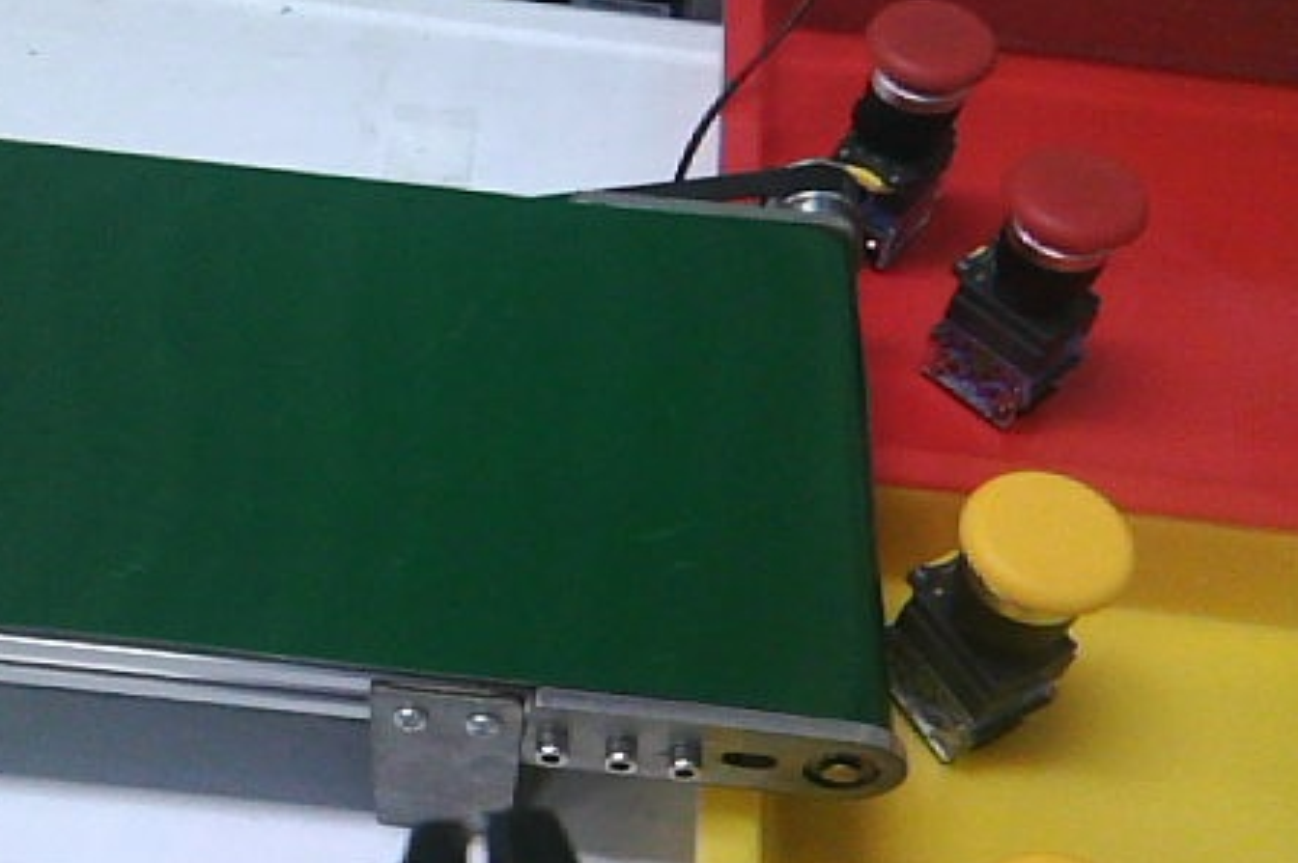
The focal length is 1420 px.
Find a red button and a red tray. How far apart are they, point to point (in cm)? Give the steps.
Red button: at (937, 50), depth ~ 41.4 cm
Red tray: at (1238, 392), depth ~ 44.4 cm
Gap in the image plane ~ 14.0 cm
Depth gap = 44.4 - 41.4 = 3.0 cm
Straight-line distance = sqrt(gap in the image plane**2 + depth gap**2) = sqrt(14.0**2 + 3.0**2) = 14.3 cm
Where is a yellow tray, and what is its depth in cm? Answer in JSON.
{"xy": [1221, 754], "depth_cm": 37.2}
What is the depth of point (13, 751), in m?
0.361
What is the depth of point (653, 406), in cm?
34.3
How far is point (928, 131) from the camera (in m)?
0.431
